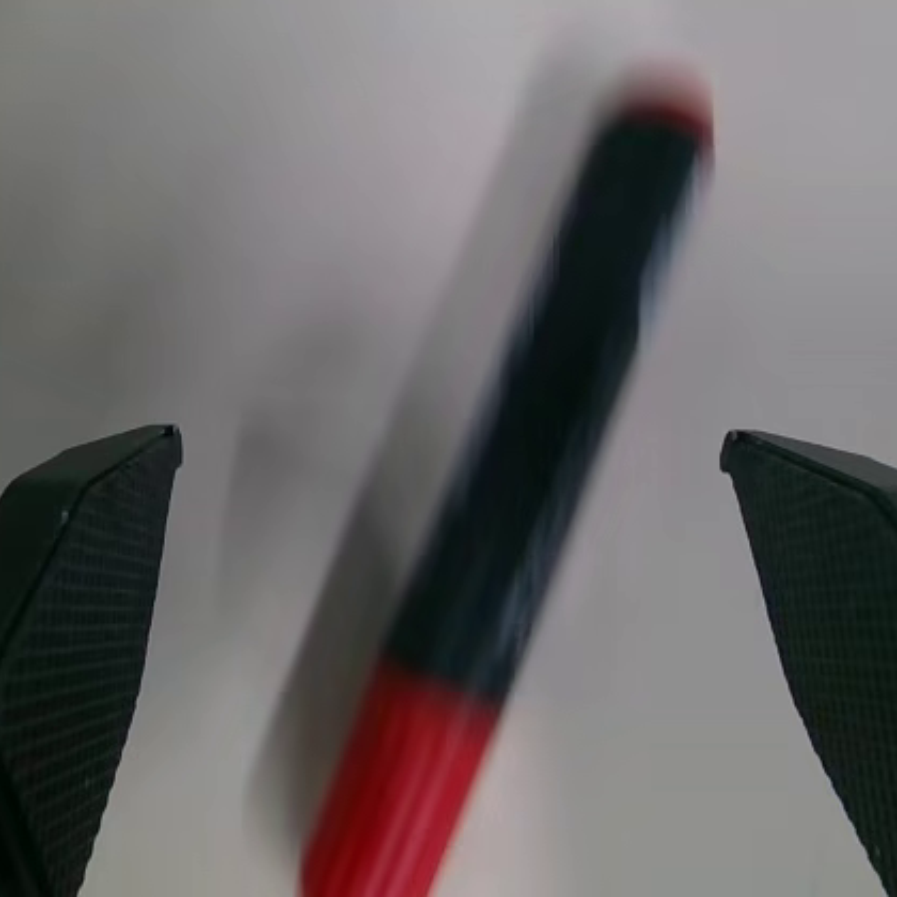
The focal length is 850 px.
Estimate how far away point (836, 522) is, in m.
0.077
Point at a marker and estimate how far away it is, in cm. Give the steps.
Pixel: (455, 641)
Endpoints: (455, 473), (571, 518)
Apparent size = √((571 - 455)² + (518 - 473)²) = 124 px
Real size ≈ 1.8 cm
Depth = focal length · real size / apparent size = 850 · 1.8 / 124 = 12.3 cm
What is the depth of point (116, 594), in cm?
8.0
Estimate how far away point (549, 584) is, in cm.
12.3
